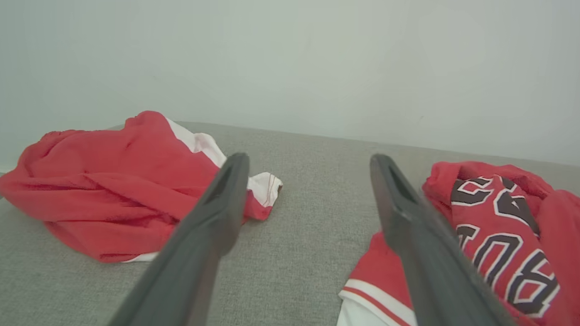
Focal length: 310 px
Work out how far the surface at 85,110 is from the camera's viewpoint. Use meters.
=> ~0.687 meters.
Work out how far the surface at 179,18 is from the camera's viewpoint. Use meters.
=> ~0.589 meters.
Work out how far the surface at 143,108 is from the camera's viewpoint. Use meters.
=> ~0.677 meters.
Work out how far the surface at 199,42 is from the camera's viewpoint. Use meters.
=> ~0.607 meters.
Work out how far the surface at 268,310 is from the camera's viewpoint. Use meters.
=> ~0.225 meters.
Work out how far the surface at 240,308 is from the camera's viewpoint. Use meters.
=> ~0.225 meters.
